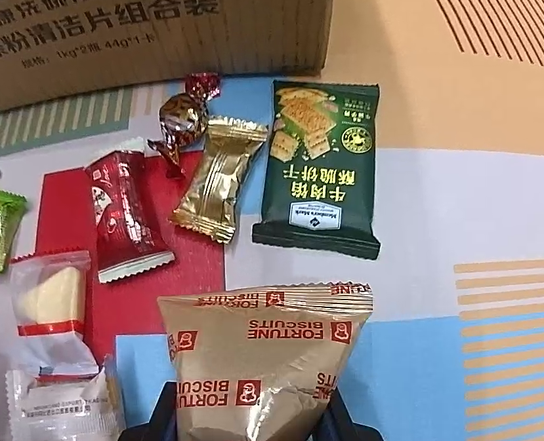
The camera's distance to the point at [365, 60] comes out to 0.211 metres.
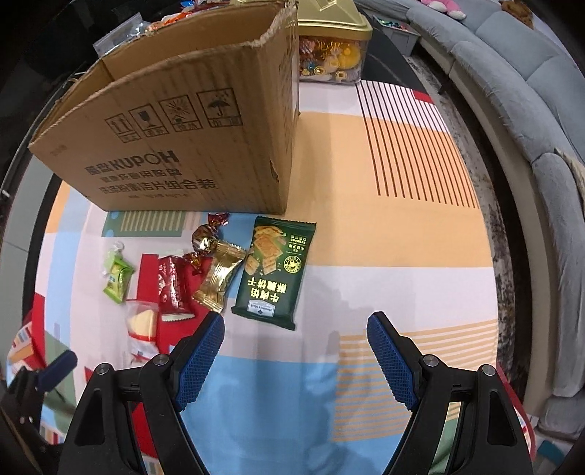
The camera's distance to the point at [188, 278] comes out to 0.190 metres.
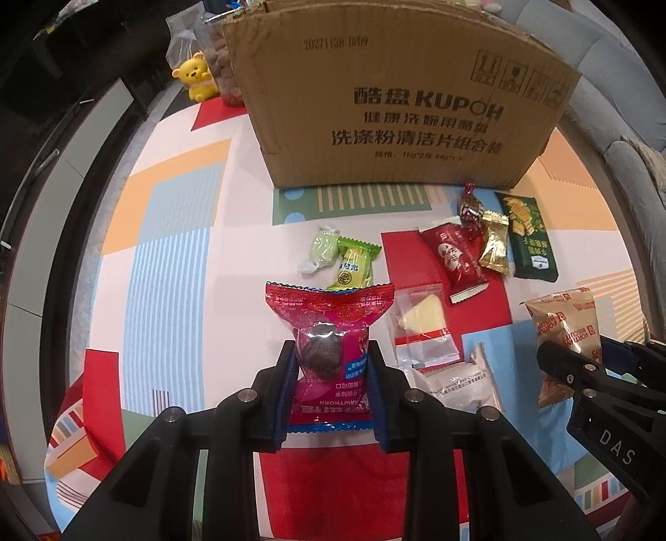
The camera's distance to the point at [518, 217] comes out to 0.181 metres.
